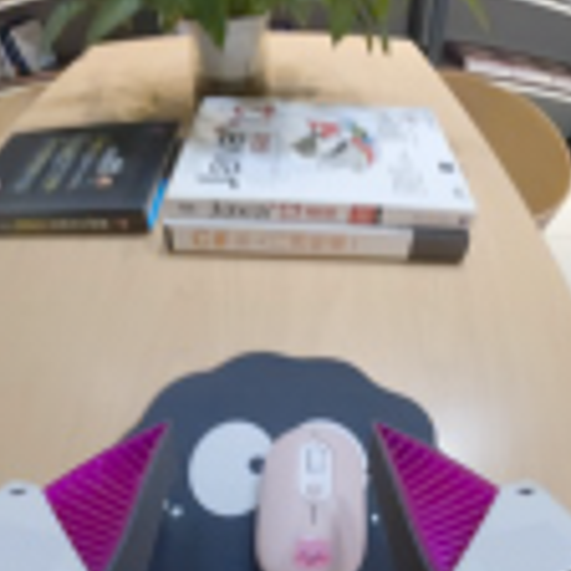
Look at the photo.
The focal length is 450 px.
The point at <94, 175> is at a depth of 42 centimeters.
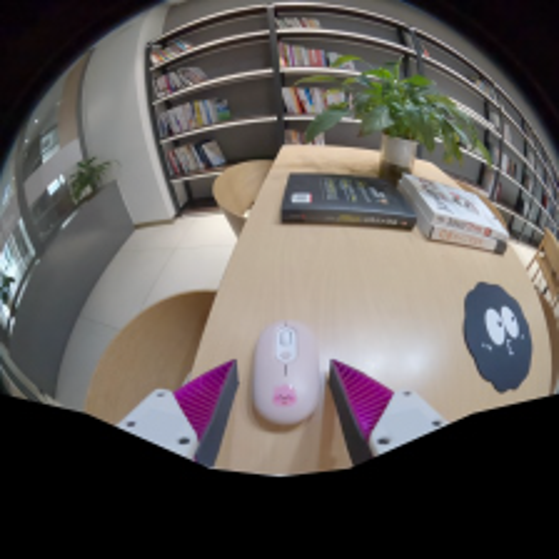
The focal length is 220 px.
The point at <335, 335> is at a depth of 23 centimeters.
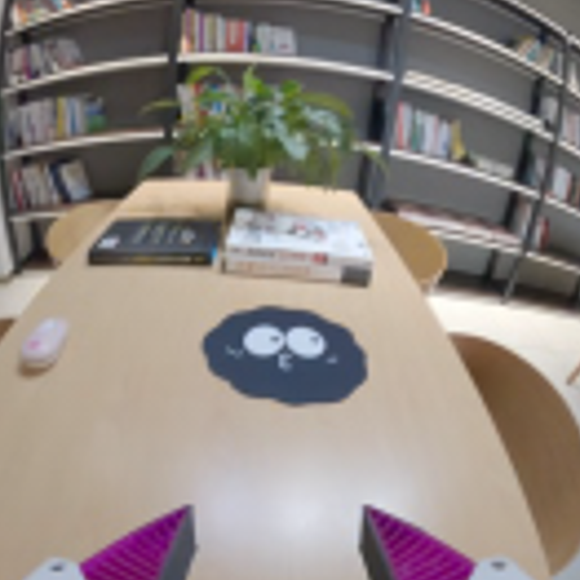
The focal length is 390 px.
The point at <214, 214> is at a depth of 95 centimeters.
